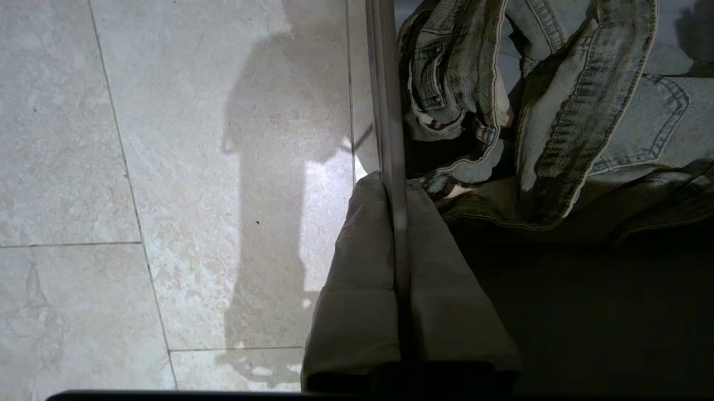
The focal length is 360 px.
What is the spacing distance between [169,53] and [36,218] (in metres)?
0.350

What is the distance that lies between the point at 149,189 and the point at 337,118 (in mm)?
311

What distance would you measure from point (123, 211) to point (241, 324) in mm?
265

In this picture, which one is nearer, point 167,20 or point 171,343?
point 167,20

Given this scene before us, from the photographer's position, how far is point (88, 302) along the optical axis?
2.030 feet

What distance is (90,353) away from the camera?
64.8 centimetres

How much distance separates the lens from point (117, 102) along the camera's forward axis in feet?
1.718

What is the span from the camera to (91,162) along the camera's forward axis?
55.0 cm

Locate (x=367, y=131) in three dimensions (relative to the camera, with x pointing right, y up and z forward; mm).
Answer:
(19, 108, 528)

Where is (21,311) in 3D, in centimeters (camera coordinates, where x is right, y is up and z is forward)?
(-57.8, -18.5, 62.8)

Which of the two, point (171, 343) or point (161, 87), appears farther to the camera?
point (171, 343)

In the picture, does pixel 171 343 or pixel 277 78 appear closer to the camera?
pixel 277 78

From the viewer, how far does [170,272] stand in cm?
59.9

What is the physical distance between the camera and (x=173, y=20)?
0.493m

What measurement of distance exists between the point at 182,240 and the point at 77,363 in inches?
13.05

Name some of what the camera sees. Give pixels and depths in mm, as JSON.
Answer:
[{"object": "floor", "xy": [167, 166], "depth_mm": 549}]

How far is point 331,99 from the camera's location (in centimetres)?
51.7

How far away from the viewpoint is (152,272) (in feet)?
1.966
